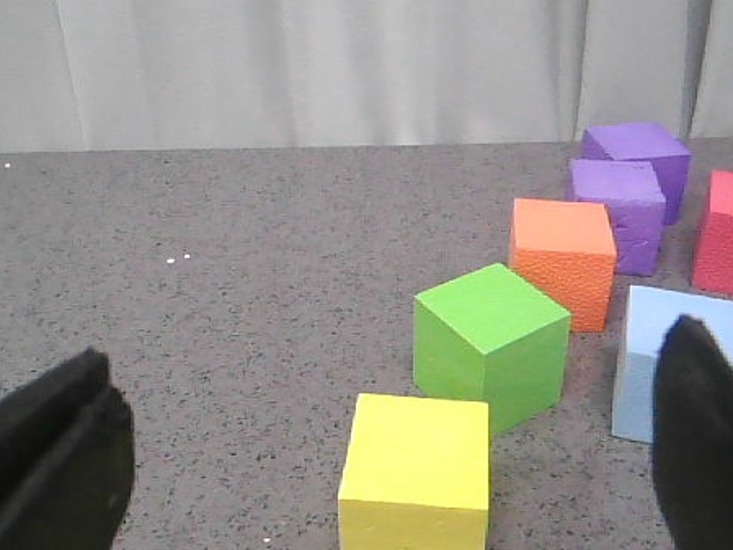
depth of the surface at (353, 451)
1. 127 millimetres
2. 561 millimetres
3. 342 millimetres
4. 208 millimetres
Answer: 3.
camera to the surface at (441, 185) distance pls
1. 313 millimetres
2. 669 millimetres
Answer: 2.
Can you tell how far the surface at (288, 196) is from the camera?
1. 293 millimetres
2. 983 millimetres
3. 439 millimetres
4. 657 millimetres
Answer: 4.
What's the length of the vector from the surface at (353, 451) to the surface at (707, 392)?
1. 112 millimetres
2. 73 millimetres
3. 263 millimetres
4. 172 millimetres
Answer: 3.
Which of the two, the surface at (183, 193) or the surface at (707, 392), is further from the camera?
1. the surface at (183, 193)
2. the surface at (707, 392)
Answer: 1.
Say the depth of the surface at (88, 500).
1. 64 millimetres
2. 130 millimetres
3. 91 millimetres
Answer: 3.
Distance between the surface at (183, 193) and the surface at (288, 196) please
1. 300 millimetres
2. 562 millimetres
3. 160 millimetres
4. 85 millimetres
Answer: 4.
